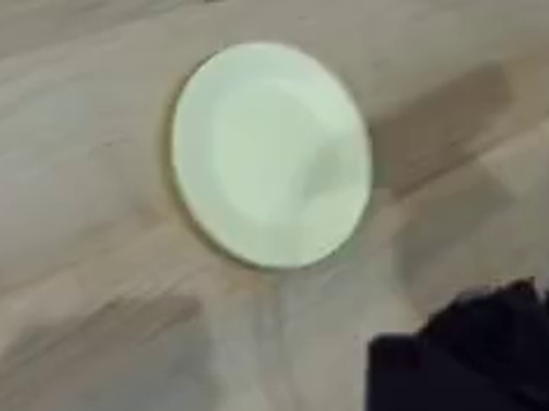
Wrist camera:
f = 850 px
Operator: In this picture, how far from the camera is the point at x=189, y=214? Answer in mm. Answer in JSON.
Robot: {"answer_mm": 409}
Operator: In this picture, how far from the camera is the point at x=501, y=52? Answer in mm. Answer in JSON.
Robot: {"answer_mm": 540}
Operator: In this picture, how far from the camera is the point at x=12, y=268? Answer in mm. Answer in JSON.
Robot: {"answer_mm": 363}
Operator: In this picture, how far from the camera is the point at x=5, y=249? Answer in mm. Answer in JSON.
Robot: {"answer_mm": 363}
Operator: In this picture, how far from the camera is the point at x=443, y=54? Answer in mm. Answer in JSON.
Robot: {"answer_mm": 512}
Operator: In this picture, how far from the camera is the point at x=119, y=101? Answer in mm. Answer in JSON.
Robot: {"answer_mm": 401}
